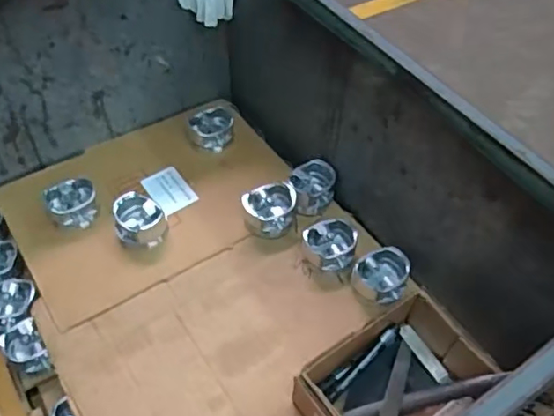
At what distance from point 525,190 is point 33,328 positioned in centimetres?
64.3

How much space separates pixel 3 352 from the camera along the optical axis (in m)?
0.759

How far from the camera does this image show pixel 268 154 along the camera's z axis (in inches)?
39.21

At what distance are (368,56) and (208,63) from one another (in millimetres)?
386

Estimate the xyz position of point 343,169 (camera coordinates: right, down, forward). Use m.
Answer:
(0.101, -0.058, 0.871)

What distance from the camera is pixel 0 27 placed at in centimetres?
75.6

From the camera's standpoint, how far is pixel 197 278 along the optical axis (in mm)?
825

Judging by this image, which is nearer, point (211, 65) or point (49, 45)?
point (49, 45)

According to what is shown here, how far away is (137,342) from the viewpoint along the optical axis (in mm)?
758

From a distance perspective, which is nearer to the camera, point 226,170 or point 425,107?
point 425,107

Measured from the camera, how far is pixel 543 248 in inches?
22.85

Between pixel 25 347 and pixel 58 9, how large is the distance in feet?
1.518

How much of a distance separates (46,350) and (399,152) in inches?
20.98

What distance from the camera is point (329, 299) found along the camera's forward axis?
0.818 m

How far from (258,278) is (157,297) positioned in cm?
14.5

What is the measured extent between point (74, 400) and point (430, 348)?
0.456 m

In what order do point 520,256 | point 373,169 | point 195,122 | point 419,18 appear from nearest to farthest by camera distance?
point 520,256, point 373,169, point 195,122, point 419,18

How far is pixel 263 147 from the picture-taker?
3.290ft

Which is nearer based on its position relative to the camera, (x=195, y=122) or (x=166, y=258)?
(x=166, y=258)

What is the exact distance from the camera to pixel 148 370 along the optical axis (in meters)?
0.734

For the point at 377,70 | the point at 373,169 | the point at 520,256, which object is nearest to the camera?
the point at 520,256

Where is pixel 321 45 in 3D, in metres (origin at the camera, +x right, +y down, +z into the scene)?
(0.059, -0.217, 0.763)

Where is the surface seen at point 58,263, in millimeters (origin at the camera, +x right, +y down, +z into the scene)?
(-319, 82, 835)
